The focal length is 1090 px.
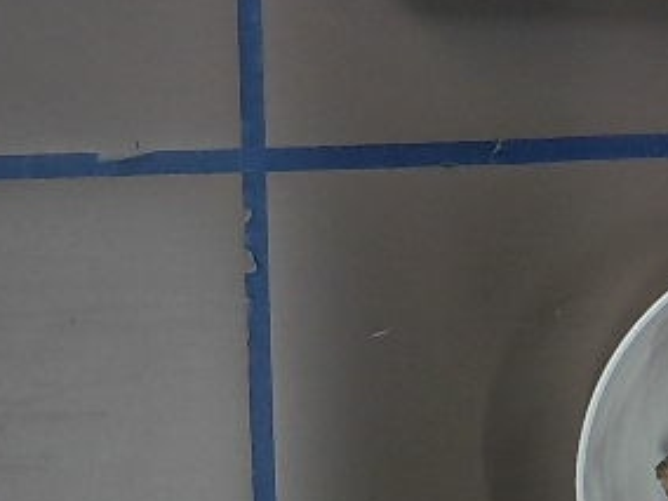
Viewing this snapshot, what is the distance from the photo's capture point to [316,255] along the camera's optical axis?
1.503 feet

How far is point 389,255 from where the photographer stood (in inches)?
18.05

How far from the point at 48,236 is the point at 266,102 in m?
0.107

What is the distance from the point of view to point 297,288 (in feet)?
1.505

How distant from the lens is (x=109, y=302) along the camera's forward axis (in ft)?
1.502

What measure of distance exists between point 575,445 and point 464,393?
53mm

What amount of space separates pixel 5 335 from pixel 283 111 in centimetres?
15.0

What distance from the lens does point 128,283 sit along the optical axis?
457 millimetres

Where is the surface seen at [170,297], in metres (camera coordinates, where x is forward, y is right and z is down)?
(0.458, -0.069, 0.020)

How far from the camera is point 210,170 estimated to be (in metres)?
0.455

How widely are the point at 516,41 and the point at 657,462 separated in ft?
0.611

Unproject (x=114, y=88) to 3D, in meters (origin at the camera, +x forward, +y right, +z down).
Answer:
(0.453, -0.090, -0.066)

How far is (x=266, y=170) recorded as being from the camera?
45.6cm

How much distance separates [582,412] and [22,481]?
9.56 inches

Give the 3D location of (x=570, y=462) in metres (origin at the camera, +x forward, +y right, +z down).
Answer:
(0.466, 0.102, 0.091)

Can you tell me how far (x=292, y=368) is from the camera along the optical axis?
461mm

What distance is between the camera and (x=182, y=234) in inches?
17.98

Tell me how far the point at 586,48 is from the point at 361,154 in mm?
100
